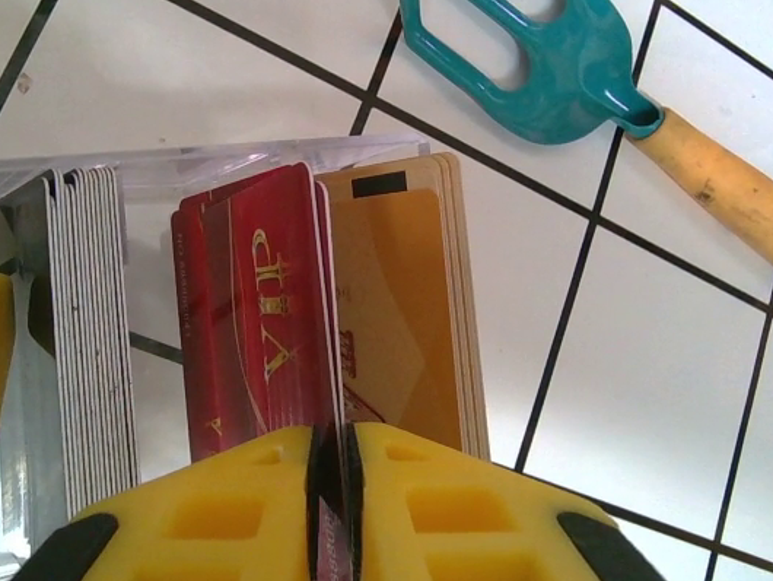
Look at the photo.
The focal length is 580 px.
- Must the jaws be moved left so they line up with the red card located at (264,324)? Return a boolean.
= True
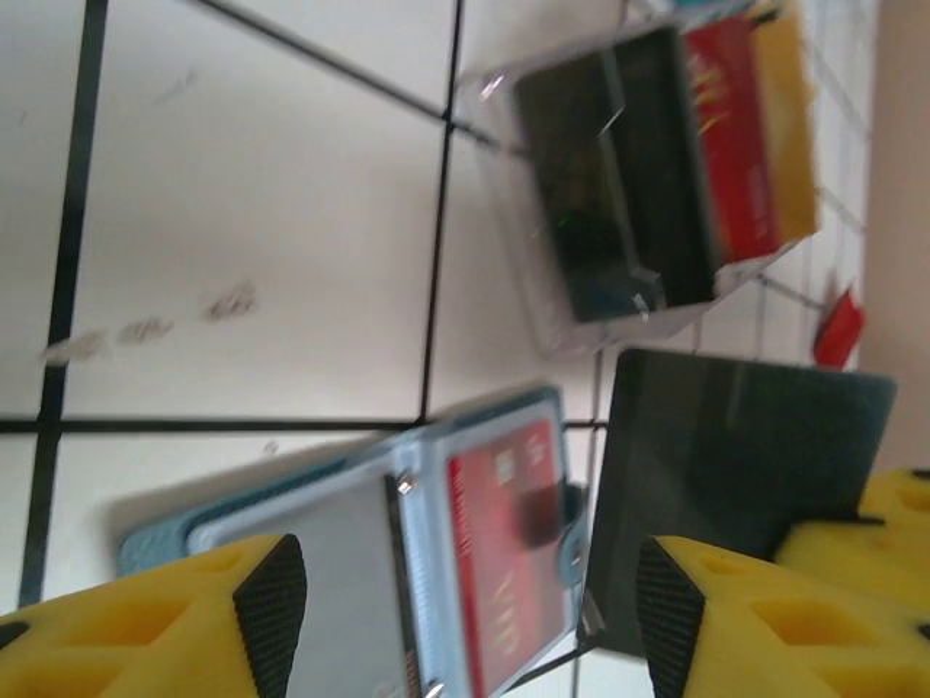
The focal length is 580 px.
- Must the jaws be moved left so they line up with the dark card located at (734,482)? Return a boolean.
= False
